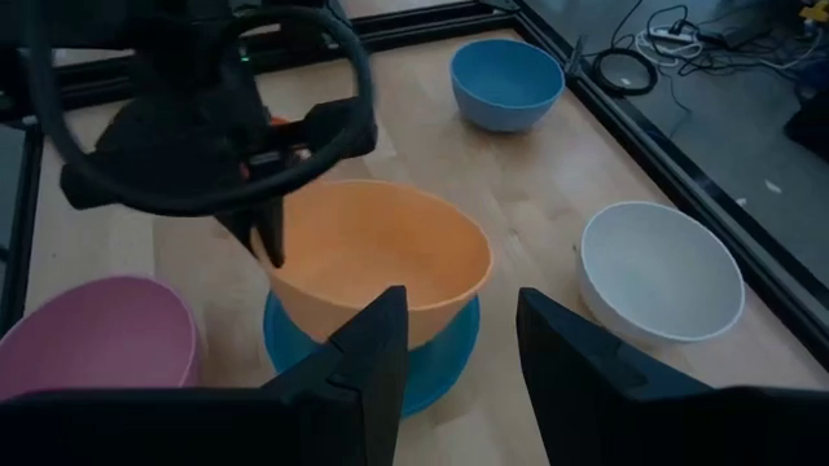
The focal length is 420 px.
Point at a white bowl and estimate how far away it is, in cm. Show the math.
Pixel: (663, 293)
Edges: (579, 273), (740, 273)
Span in the image = 740 - 579 = 161 px
Actual span ≈ 15.5 cm
Depth = focal length * actual span / span in the image = 420 * 15.5 / 161 = 40.4 cm
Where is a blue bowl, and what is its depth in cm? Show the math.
Pixel: (508, 77)
Edges: (452, 85), (564, 85)
Span in the image = 564 - 452 = 112 px
Actual span ≈ 14.7 cm
Depth = focal length * actual span / span in the image = 420 * 14.7 / 112 = 55.1 cm
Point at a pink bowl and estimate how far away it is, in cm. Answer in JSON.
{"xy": [108, 337], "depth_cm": 37.5}
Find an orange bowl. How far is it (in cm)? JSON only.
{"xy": [378, 234], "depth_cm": 36.7}
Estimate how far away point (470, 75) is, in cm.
59.8
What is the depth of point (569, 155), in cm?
57.2
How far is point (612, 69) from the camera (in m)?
1.92
